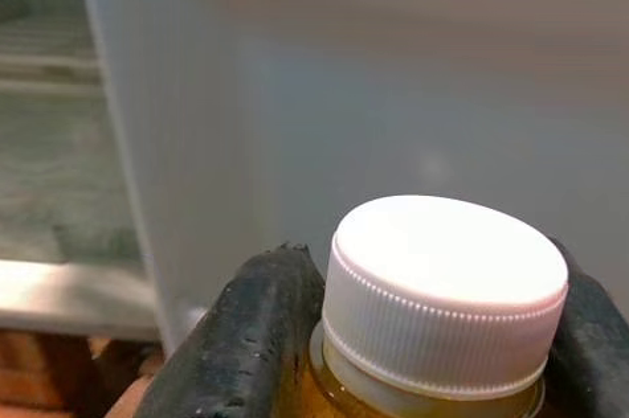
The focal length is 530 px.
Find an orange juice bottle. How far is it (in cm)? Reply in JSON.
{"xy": [445, 292], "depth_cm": 5.8}
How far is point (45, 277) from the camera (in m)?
0.624
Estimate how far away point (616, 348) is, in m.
0.064
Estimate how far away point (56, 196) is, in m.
0.598
